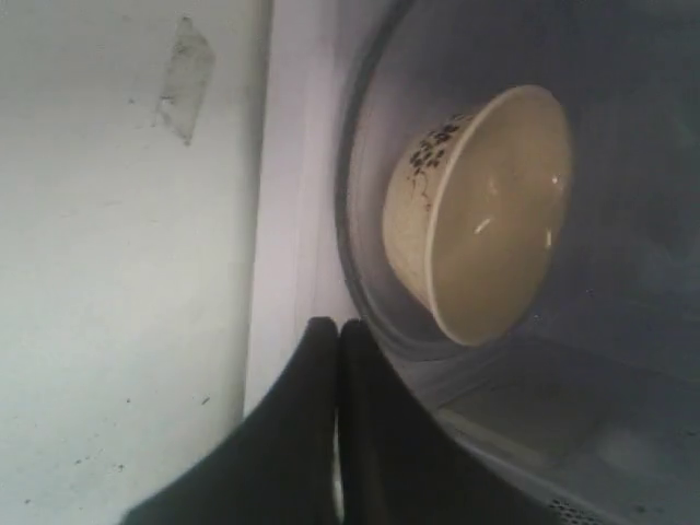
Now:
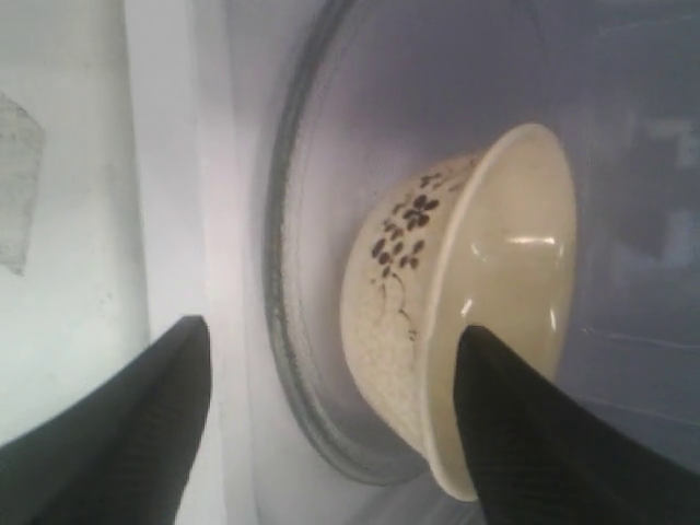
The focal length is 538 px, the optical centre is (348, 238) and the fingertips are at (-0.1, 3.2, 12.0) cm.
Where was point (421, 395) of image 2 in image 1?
[428, 244]
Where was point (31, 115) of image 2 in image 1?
[209, 45]
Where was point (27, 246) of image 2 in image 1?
[193, 128]
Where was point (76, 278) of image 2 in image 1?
[217, 156]
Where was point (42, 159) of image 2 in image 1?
[211, 74]
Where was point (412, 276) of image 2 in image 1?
[433, 172]
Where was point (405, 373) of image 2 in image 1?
[420, 232]
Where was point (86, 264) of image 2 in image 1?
[225, 148]
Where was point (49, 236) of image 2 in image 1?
[206, 125]
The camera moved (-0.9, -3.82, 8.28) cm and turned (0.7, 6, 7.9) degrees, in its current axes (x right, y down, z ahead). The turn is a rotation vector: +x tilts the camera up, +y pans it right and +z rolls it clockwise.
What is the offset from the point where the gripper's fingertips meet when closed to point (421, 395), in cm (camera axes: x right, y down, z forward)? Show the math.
Match in image 1: (428, 244)
Lens distortion: small
With the camera's turn undone = (428, 244) rotated by (-0.7, -6, -7.9) degrees = (372, 243)
Disparity in y = 243 - 395 = -152 px
Pixels from centre = 243 - 238 = 5 px
Depth = (focal length * move down - pixels from centre * move ahead) / disparity = (538 * (-3.82) - 5 * 8.28) / (-152) = (-2055.16 - 41.4) / (-152) = -2096.56 / (-152) = 13.8 cm
Right of the camera = (x - centre x) * depth / focal length = (421 - 348) * 13.8 / 538 = 1.9 cm
Down from the camera = (y - centre y) * depth / focal length = (395 - 238) * 13.8 / 538 = 4.0 cm
From the fingertips = (right, down, depth) - fingertips = (1.9, 4.0, 13.8) - (-0.1, 3.2, 12.0) = (2.0, 0.8, 1.8) cm
Would the fingertips close on that exact spot? maybe
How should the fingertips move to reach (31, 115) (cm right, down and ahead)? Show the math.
Match in image 1: (209, 45)
Lens distortion: small
With the camera's turn undone = (209, 45) rotated by (-0.7, -6, -7.9) degrees = (122, 71)
Disparity in x = 122 - 31 = 91 px
Pixels from centre = 122 - 348 = -226 px
Depth = (focal length * move right - pixels from centre * move ahead) / disparity = (538 * (-0.9) - (-226) * 8.28) / 91 = (-484.2 - (-1871.28)) / 91 = 1387.08 / 91 = 15.2 cm
Right of the camera = (x - centre x) * depth / focal length = (31 - 348) * 15.2 / 538 = -9.0 cm
Down from the camera = (y - centre y) * depth / focal length = (115 - 238) * 15.2 / 538 = -3.5 cm
From the fingertips = (right, down, depth) - fingertips = (-9.0, -3.5, 15.2) - (-0.1, 3.2, 12.0) = (-8.9, -6.7, 3.2) cm
Would the fingertips close on that exact spot? no
